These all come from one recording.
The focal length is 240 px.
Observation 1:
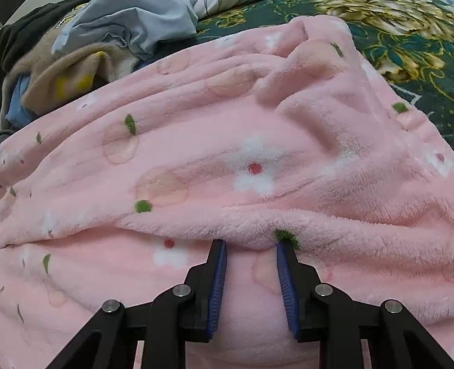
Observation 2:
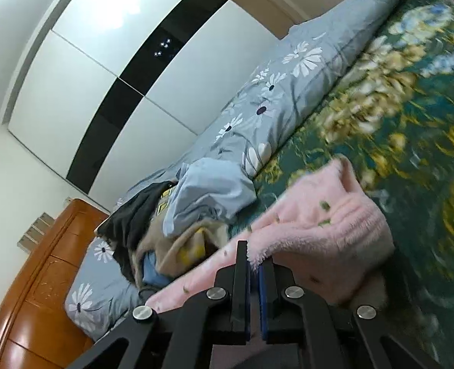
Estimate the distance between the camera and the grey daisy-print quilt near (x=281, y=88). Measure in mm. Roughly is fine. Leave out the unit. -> 591
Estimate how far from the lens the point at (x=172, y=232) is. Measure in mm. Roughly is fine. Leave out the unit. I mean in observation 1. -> 124
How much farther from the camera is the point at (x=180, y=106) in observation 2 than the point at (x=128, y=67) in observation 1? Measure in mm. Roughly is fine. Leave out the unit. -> 1456
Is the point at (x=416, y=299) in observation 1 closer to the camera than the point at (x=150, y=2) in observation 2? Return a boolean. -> True
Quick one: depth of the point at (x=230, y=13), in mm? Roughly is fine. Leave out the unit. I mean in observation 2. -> 1492
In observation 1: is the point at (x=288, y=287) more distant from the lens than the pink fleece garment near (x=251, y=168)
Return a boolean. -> False
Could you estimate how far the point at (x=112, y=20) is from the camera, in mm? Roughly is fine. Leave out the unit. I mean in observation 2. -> 1379
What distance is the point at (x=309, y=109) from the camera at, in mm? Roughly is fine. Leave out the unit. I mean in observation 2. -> 511
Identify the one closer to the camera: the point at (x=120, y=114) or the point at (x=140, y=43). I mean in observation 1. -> point at (x=120, y=114)
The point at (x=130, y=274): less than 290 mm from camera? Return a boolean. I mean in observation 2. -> False
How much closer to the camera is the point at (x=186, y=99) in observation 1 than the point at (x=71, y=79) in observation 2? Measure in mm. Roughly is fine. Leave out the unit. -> 1340
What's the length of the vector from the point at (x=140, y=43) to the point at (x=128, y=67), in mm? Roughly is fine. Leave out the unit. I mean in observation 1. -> 41
